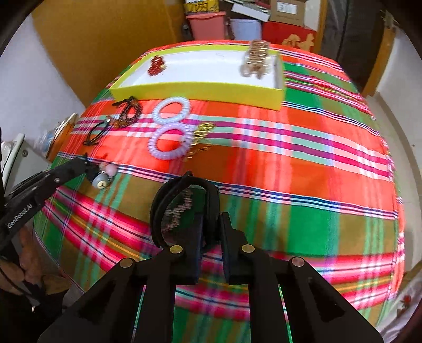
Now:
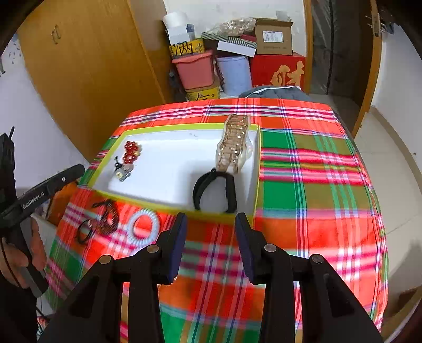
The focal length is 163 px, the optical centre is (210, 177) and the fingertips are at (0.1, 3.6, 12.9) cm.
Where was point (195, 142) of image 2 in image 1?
[221, 60]
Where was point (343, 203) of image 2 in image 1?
[353, 117]
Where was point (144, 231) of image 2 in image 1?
[172, 114]
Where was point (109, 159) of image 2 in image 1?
[134, 71]
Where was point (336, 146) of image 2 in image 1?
[342, 84]
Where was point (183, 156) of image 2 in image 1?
[210, 68]
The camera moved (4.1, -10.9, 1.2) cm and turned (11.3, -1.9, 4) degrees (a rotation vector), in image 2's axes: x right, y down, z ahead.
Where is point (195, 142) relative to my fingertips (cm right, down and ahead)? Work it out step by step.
In image 1: (221, 60)
Lens distortion: too large to triangulate
Estimated depth ≈ 27.8 cm
Right of the camera ≈ -2.5 cm
Down from the camera ≈ -6.2 cm
From the fingertips = (right, down, depth) - fingertips = (-2.5, -6.2, 27.8) - (0.1, 3.6, 12.9) = (-2.6, -9.8, 14.9) cm
Between the fingers? no
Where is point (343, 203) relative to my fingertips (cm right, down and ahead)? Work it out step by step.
In image 1: (353, 117)
Lens distortion: too large to triangulate
Estimated depth ≈ 16.0 cm
Right of the camera ≈ 17.8 cm
Down from the camera ≈ 3.5 cm
From the fingertips = (right, down, depth) - fingertips = (17.8, 3.5, 16.0) - (0.1, 3.6, 12.9) = (17.7, -0.1, 3.1) cm
Between the fingers? no
